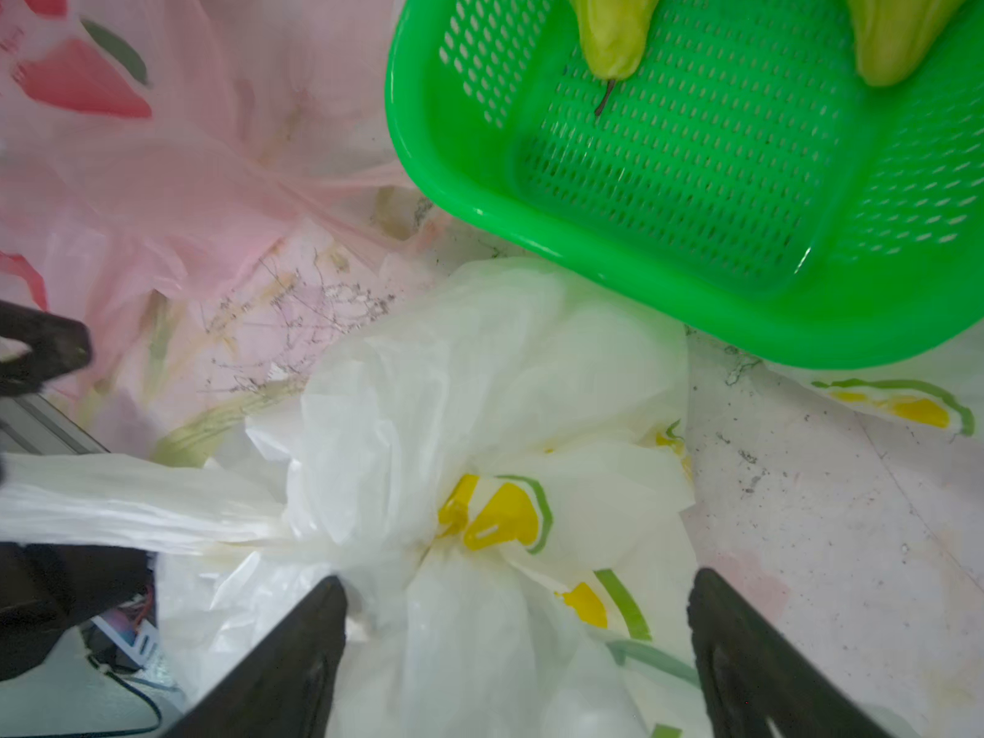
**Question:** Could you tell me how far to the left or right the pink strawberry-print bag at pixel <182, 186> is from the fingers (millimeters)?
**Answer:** left 203

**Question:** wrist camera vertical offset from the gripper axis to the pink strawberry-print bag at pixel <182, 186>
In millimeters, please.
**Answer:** up 65

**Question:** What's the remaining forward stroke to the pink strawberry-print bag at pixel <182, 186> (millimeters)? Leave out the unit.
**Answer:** 204

